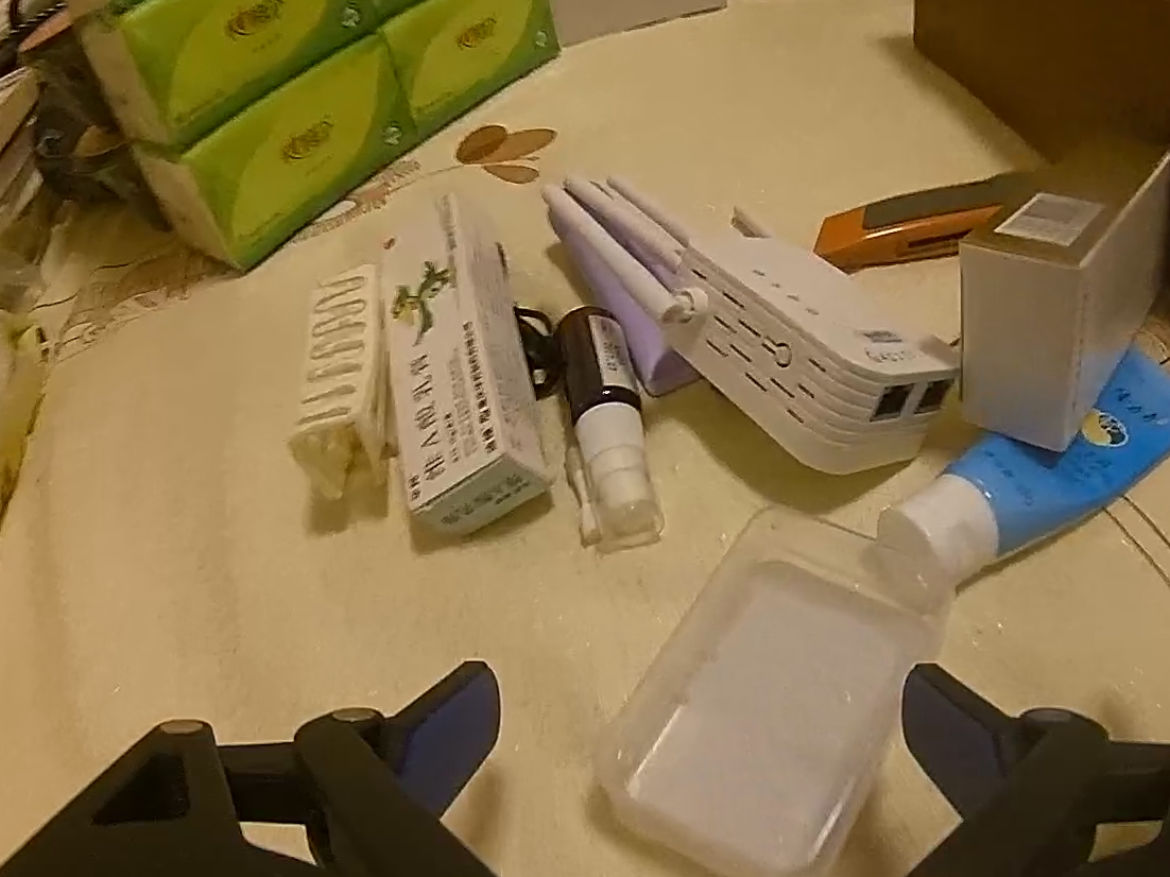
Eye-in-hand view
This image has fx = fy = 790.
the white router depth estimate: 21.4 centimeters
the small spray bottle real width: 2.1 centimeters
camera range to the small spray bottle: 23.5 centimeters
